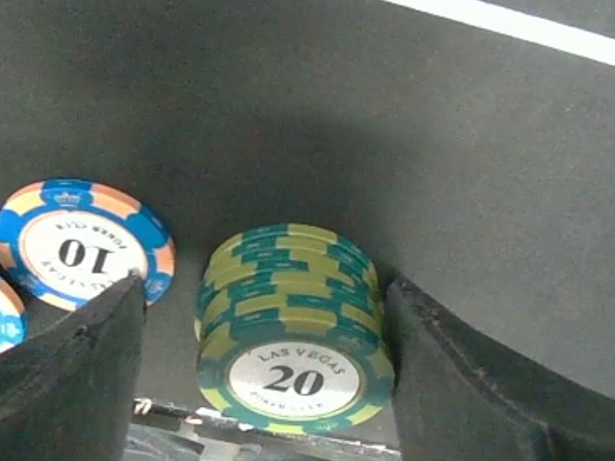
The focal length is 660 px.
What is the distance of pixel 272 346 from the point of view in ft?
0.406

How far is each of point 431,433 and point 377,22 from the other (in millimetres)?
67

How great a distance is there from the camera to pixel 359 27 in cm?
10.8

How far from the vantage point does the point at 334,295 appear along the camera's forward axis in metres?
0.128

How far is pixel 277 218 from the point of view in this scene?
137mm

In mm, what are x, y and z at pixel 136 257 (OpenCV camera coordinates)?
(-37, 6, 141)

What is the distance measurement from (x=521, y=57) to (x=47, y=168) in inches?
3.61

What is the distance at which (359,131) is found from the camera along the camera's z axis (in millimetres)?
122

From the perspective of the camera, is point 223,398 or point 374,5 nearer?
point 374,5

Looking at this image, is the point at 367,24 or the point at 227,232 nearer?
the point at 367,24

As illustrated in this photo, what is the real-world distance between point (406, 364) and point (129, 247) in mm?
62

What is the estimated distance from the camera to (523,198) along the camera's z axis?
0.133 meters

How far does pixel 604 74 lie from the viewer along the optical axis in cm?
11.3

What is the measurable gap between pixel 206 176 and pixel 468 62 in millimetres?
54

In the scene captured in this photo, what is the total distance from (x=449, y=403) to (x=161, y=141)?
70 mm

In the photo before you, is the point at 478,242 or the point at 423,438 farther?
the point at 478,242

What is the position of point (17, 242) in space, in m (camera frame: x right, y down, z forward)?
(-0.062, 0.003, 0.137)

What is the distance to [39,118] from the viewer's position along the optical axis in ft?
0.396

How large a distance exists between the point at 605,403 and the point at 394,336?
55 mm

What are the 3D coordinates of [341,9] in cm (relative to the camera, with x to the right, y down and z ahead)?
(0.5, -3.6, 10.6)

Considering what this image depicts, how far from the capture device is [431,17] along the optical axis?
0.107 meters
